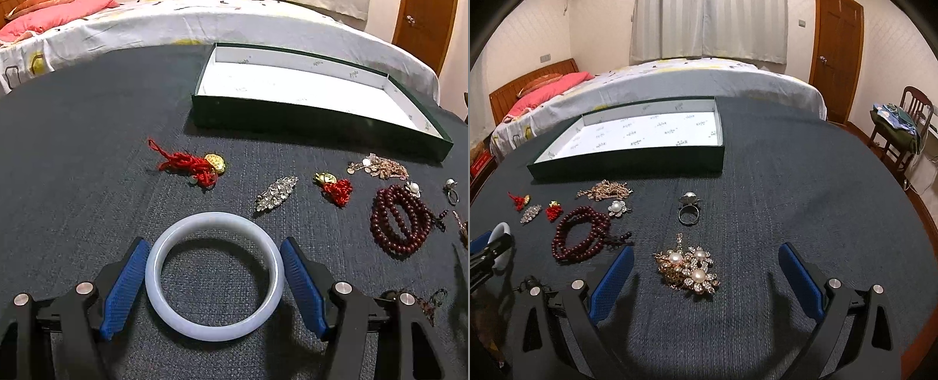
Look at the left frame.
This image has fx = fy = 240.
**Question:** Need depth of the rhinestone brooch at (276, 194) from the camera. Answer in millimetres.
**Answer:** Roughly 163 millimetres.

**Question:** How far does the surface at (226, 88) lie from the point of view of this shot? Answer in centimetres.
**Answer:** That's 27.9 centimetres.

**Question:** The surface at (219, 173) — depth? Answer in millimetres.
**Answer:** About 181 millimetres.

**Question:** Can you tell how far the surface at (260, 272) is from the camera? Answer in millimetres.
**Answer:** I'd estimate 131 millimetres.

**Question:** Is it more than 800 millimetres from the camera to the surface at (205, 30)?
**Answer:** no

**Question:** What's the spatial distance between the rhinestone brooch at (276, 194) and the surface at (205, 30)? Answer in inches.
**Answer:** 21.7 inches

